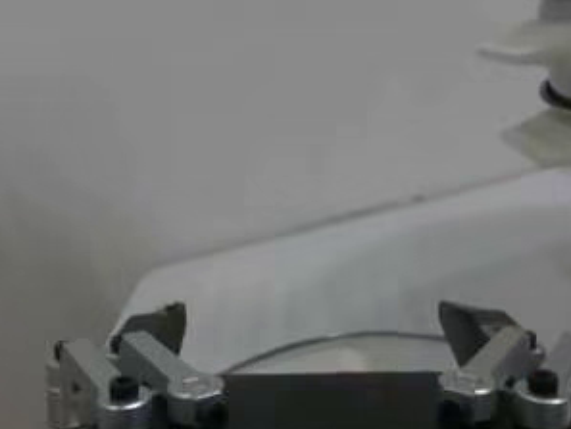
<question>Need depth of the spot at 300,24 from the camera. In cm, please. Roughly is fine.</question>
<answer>Approx. 67 cm</answer>
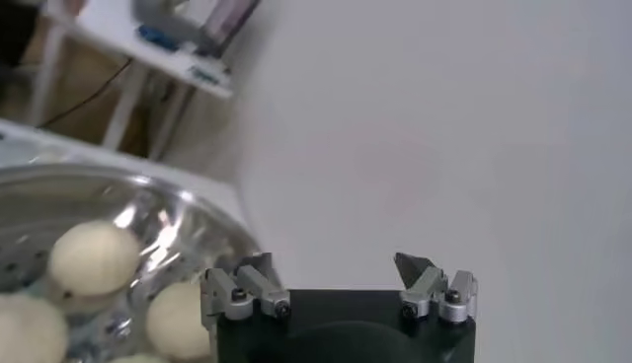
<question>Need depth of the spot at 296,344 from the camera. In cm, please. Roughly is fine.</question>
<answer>Approx. 13 cm</answer>
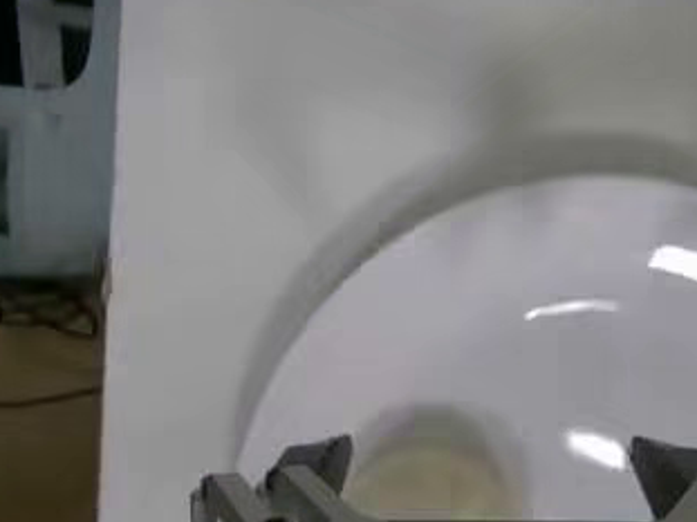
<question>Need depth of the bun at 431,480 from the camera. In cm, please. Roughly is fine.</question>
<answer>Approx. 33 cm</answer>
